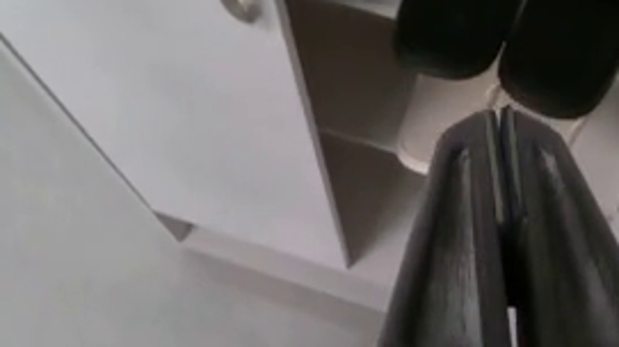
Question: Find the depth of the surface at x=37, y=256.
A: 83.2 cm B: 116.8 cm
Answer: B

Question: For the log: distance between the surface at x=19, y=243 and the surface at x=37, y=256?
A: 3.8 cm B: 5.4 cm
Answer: A

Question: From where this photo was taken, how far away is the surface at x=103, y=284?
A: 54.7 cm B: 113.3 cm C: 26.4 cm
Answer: B

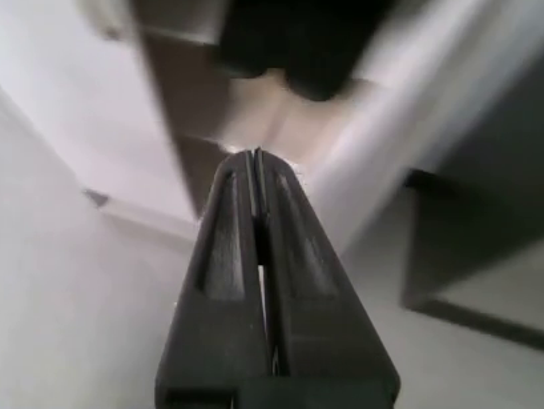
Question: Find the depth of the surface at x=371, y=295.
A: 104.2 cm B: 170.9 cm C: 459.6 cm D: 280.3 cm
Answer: A

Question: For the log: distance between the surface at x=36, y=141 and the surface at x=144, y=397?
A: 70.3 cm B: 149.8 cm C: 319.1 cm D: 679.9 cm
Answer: A

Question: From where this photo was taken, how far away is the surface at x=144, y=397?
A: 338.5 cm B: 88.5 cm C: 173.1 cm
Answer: B

